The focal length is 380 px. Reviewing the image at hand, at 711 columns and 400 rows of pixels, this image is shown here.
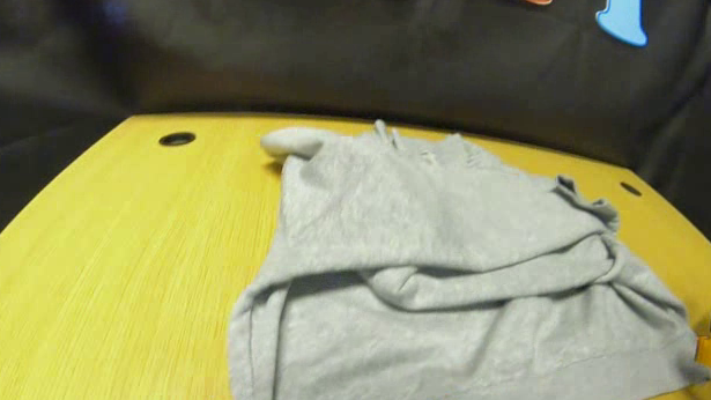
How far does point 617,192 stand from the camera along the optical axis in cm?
57.1

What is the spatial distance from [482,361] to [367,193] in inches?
6.61

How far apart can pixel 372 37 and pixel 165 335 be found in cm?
50.8

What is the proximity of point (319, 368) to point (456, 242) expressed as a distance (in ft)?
0.518

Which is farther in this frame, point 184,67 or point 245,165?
point 184,67

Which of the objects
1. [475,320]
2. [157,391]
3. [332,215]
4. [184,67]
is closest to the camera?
[157,391]

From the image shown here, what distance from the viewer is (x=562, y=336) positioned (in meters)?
0.225

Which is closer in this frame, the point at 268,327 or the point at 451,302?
the point at 268,327

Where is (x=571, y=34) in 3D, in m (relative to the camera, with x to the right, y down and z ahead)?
(0.383, -0.359, 0.522)

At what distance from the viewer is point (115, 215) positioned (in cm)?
30.2

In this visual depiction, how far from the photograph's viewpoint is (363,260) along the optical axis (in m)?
0.241

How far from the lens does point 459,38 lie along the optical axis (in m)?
0.520

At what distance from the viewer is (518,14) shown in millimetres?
499

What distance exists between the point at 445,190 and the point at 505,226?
0.076m

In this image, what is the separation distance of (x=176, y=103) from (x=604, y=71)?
0.769 m

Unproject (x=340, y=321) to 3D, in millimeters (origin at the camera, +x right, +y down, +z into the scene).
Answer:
(-9, 85, 217)

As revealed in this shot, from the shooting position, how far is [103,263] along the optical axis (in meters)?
0.243

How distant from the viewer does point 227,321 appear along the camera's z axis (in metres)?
0.216

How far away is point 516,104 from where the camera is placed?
0.598 meters

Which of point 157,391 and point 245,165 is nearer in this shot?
point 157,391

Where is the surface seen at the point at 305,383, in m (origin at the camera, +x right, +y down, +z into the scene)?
(-0.026, 0.110, 0.173)

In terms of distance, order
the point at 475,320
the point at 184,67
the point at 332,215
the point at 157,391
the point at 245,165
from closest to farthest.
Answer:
the point at 157,391 → the point at 475,320 → the point at 332,215 → the point at 245,165 → the point at 184,67

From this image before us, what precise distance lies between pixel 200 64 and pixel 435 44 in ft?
1.155
